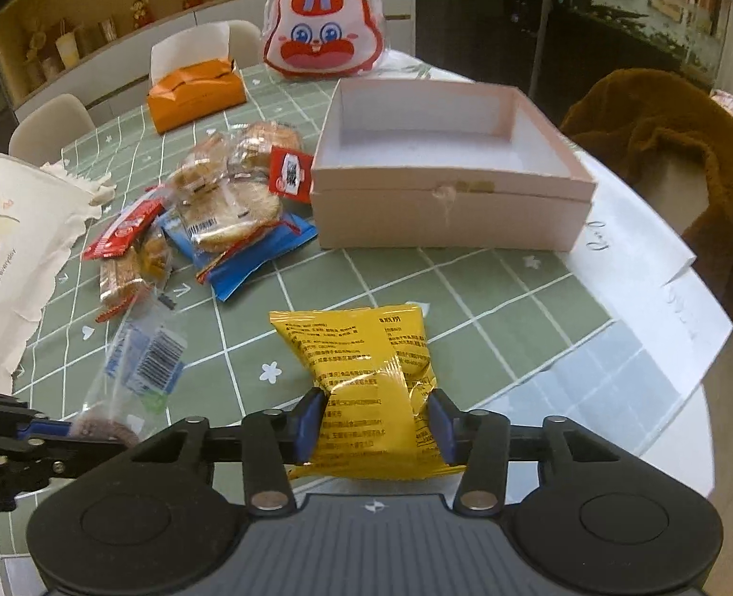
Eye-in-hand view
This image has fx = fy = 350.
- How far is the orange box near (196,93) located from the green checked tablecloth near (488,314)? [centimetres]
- 52.3 cm.
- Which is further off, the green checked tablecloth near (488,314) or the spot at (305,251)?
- The spot at (305,251).
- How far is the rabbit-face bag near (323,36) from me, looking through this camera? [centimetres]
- 46.3 cm.
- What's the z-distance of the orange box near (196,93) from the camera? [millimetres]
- 439 mm.
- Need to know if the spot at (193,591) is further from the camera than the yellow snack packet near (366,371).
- No.
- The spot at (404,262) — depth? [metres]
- 0.253 m.
